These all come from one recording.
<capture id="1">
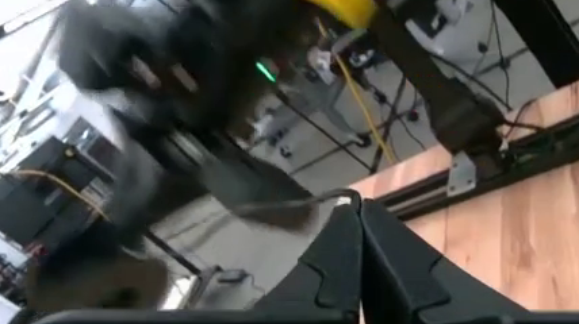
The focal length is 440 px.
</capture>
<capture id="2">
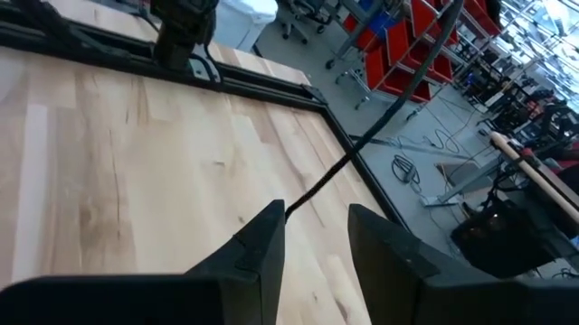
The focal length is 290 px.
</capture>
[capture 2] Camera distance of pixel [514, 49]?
4.169 metres
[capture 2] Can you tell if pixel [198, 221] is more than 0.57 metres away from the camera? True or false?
false
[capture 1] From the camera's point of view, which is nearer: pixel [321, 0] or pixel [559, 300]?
pixel [321, 0]
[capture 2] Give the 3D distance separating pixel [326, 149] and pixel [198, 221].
0.346 metres
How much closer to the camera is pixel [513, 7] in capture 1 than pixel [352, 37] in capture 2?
2.398 metres
